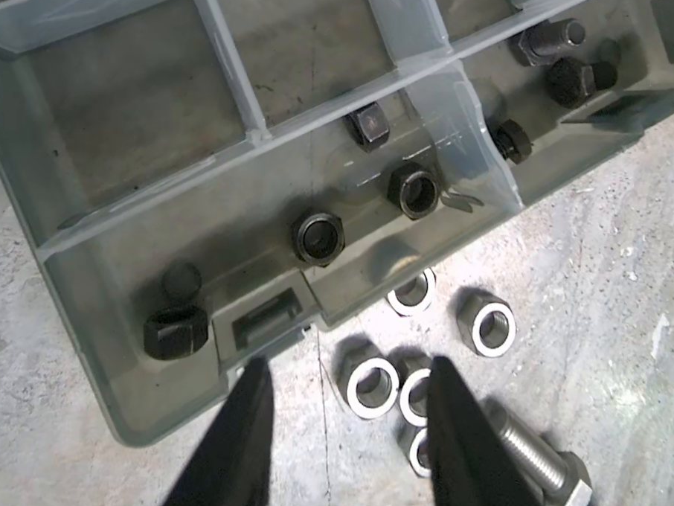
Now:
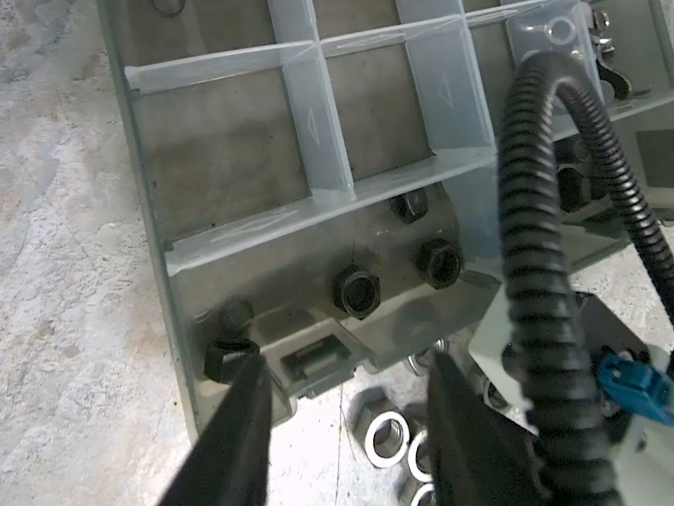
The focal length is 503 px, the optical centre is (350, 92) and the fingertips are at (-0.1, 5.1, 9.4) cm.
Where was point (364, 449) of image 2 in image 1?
[348, 402]
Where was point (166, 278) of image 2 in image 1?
[41, 264]
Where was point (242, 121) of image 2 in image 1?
[154, 65]
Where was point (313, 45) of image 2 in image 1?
out of view
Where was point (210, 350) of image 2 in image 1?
[147, 325]
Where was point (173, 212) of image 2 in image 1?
[87, 180]
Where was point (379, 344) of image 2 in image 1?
[352, 287]
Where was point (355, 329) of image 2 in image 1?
[320, 277]
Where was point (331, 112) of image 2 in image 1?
[223, 33]
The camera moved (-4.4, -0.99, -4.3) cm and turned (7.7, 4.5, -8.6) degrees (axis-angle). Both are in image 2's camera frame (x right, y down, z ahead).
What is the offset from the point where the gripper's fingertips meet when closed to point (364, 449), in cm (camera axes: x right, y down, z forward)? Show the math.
Match in image 1: (348, 402)
Lens distortion: small
Without the rotation = (348, 402) rotated by (-7.7, -4.5, 8.6) degrees = (249, 500)
Parallax in x = 249 - 364 = -115 px
Pixels from centre = 249 - 350 = -101 px
Depth = (focal length * move right - pixels from centre * move ahead) / parallax = (503 * (-4.4) - (-101) * (-4.3)) / (-115) = (-2213.2 - 434.3) / (-115) = -2647.5 / (-115) = 23.0 cm
Right of the camera ~ 0.7 cm
Down from the camera ~ 15.3 cm
From the fingertips = (right, down, depth) - fingertips = (0.7, 15.3, 23.0) - (-0.1, 5.1, 9.4) = (0.8, 10.2, 13.6) cm
Between the fingers? no
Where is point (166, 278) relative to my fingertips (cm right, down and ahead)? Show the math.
Match in image 1: (41, 264)
Lens distortion: small
Without the rotation = (41, 264) rotated by (-7.7, -4.5, 8.6) degrees = (-66, 298)
Parallax in x = -66 - 166 = -232 px
Pixels from centre = -66 - 350 = -416 px
Depth = (focal length * move right - pixels from centre * move ahead) / parallax = (503 * (-4.4) - (-416) * (-4.3)) / (-232) = (-2213.2 - 1788.8) / (-232) = -4002 / (-232) = 17.2 cm
Right of the camera ~ -6.3 cm
Down from the camera ~ 5.9 cm
From the fingertips = (right, down, depth) - fingertips = (-6.3, 5.9, 17.2) - (-0.1, 5.1, 9.4) = (-6.2, 0.8, 7.8) cm
Between the fingers? no
